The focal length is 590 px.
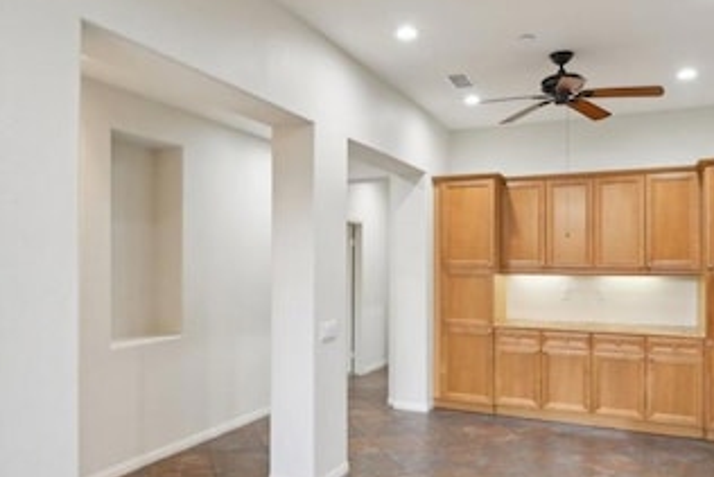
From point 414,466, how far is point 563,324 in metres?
2.49

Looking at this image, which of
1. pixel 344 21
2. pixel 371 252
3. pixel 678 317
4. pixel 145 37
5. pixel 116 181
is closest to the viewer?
pixel 145 37

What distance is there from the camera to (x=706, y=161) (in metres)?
5.18

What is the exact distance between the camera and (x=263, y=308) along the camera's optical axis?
5.87 metres

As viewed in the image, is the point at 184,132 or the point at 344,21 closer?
the point at 344,21

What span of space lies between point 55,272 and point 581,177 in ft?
16.4

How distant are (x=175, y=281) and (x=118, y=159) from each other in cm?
109

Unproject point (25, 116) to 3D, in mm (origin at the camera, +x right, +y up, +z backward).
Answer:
(-1151, 420, -2065)

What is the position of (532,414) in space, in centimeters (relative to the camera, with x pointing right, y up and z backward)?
(176, -178, -582)

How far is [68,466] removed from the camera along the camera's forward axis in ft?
7.17

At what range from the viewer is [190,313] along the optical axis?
4.98m

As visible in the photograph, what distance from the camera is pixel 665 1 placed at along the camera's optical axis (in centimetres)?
345

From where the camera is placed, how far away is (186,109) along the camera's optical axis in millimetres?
4944

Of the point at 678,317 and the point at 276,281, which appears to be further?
the point at 678,317

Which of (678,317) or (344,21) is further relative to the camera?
(678,317)

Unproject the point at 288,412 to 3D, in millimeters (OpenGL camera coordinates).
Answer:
(-463, -1177, -3909)

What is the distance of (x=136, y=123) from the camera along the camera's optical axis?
449 cm

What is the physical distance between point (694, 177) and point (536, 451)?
2.88m

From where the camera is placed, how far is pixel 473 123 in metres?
6.42

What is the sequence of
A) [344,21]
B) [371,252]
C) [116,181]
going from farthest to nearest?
[371,252] > [116,181] > [344,21]

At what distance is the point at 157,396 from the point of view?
459cm

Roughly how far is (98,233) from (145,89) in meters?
1.10

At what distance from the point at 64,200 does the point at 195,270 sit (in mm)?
2901
